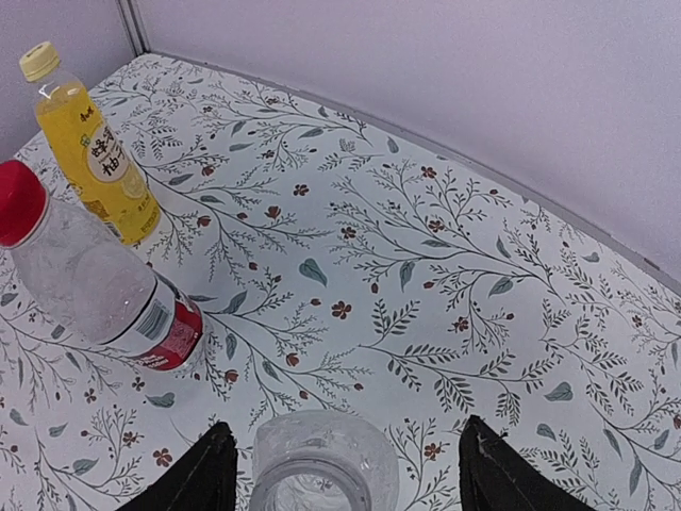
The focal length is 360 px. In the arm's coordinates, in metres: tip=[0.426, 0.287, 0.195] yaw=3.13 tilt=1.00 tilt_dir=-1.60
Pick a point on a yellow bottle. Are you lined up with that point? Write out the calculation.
Yellow bottle: at (104, 178)
Where the gripper would land if lowered straight down: (339, 451)
Gap right in the picture: about -0.203 m
Gap up in the picture: about 0.196 m
Picture right, in the arm's axes = (cos(yaw), sin(yaw)) = (cos(3.13), sin(3.13)) = (-1.000, 0.012)
Picture up, in the arm's axes = (-sin(yaw), cos(yaw)) = (-0.012, -1.000)
Move = gap right * picture right + gap up * picture up = -0.203 * (-1.000, 0.012) + 0.196 * (-0.012, -1.000) = (0.201, -0.198) m
Goal = tip + move = (0.426, 0.287) + (0.201, -0.198) = (0.627, 0.089) m
Length of the move = sqrt(0.201^2 + (-0.198)^2) = 0.282 m
Lined up (within 0.02 m)? 0.282 >= 0.02, so no
